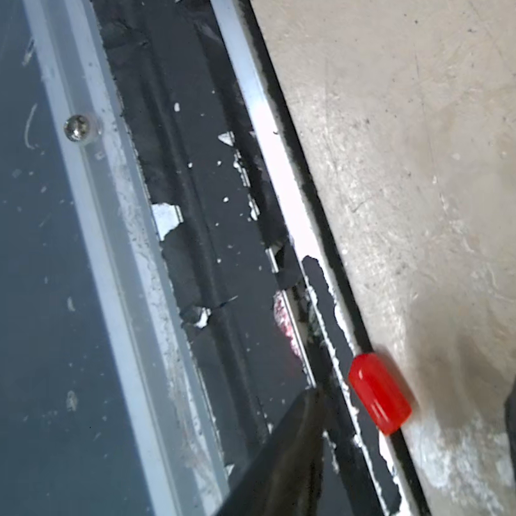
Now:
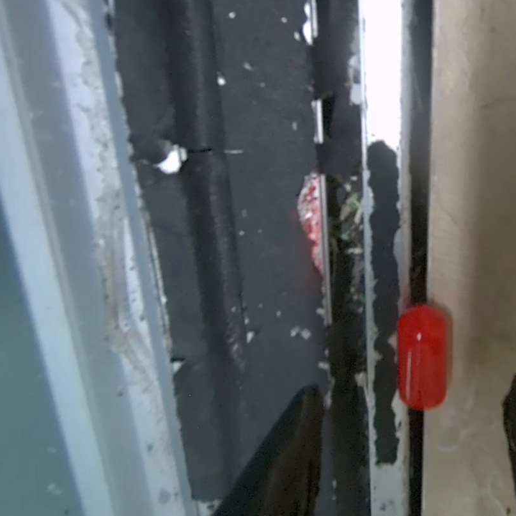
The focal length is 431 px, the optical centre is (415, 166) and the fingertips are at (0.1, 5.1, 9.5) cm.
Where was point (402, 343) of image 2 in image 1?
[356, 385]
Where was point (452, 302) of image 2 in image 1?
[389, 345]
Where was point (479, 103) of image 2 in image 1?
[352, 209]
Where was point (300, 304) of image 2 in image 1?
[294, 387]
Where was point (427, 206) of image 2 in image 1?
[349, 285]
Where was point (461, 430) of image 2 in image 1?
[443, 457]
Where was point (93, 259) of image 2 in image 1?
[168, 399]
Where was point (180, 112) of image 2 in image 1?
[203, 288]
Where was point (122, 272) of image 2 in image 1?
[186, 403]
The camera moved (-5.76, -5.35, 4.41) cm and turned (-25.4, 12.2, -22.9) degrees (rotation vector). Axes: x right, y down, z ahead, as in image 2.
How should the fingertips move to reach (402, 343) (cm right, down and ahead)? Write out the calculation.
Match in image 1: (356, 385)
Lens distortion: small
Corrected for the turn = (356, 385) rotated by (25.4, -12.2, 22.9) degrees = (228, 133)
Disparity in y = 133 − 343 = -210 px
Pixels from centre = 133 − 166 = -33 px
Depth = (focal length × move down − pixels from centre × move ahead) ÷ disparity = (431 × (-5.35) − (-33) × 4.41) ÷ (-210) = (-2305.85 − (-145.53)) ÷ (-210) = -2160.32 ÷ (-210) = 10.3 cm
Right of the camera ≈ -0.3 cm
Down from the camera ≈ 4.0 cm
Offset = (right, down, depth) − fingertips = (-0.3, 4.0, 10.3) − (0.1, 5.1, 9.5) = (-0.4, -1.1, 0.8) cm
Between the fingers? maybe
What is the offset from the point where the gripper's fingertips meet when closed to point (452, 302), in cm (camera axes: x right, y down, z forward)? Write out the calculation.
Match in image 1: (389, 345)
Lens distortion: small
Corrected for the turn = (389, 345) rotated by (25.4, -12.2, 22.9) degrees = (271, 111)
Disparity in y = 111 − 302 = -191 px
Pixels from centre = 111 − 166 = -55 px
Depth = (focal length × move down − pixels from centre × move ahead) ÷ disparity = (431 × (-5.35) − (-55) × 4.41) ÷ (-191) = (-2305.85 − (-242.55)) ÷ (-191) = -2063.3 ÷ (-191) = 10.8 cm
Right of the camera ≈ 0.9 cm
Down from the camera ≈ 3.2 cm
Offset = (right, down, depth) − fingertips = (0.9, 3.2, 10.8) − (0.1, 5.1, 9.5) = (0.8, -1.9, 1.3) cm
Between the fingers? no
